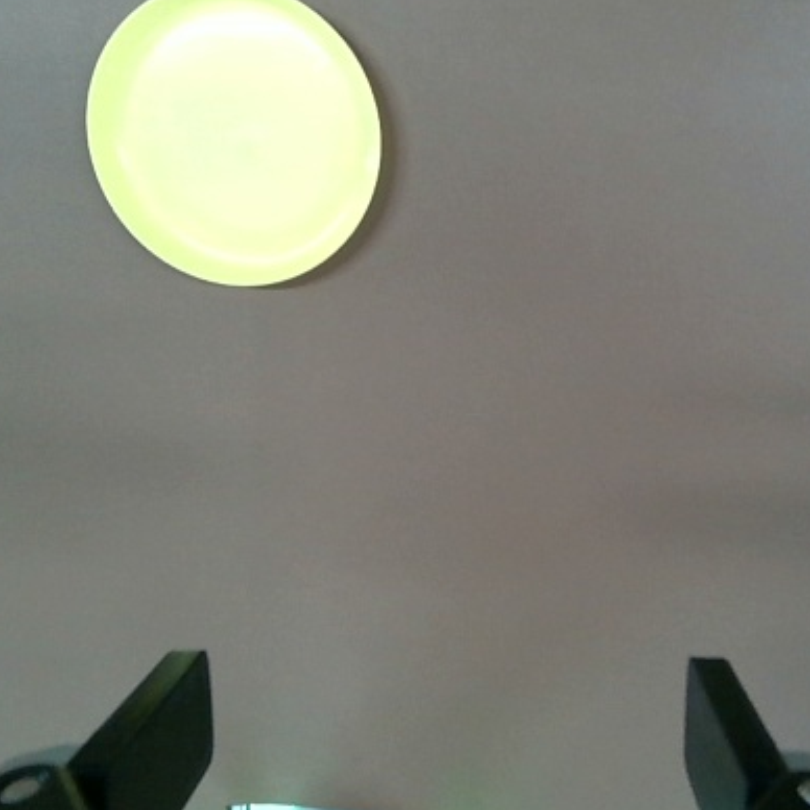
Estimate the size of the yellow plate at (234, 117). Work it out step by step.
Real size: about 18.4 cm
Edges: (123, 22), (343, 242)
Size in pixels = sqrt((343 - 123)^2 + (242 - 22)^2) = 311 px
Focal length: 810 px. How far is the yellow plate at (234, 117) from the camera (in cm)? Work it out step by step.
Distance from the camera = focal length * real size / size in pixels = 810 * 18.4 / 311 = 47.9 cm
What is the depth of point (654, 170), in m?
0.519
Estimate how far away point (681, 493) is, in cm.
57.8
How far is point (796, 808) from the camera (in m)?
0.101
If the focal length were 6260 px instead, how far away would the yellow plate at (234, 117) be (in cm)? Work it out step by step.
Distance from the camera = focal length * real size / size in pixels = 6260 * 18.4 / 311 = 370.4 cm
